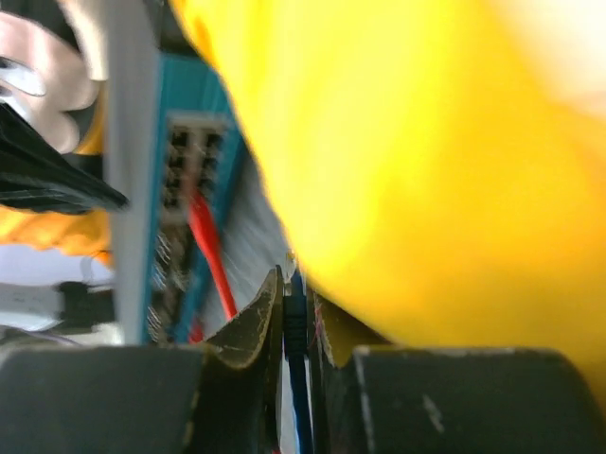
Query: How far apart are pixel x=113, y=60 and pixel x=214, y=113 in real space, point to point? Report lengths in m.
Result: 0.201 metres
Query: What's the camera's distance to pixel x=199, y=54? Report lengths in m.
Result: 0.141 metres
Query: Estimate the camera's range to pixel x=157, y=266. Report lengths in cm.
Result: 22.7 centimetres
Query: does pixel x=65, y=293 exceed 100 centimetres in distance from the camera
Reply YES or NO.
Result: NO
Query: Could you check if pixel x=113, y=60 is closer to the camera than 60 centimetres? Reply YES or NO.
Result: YES
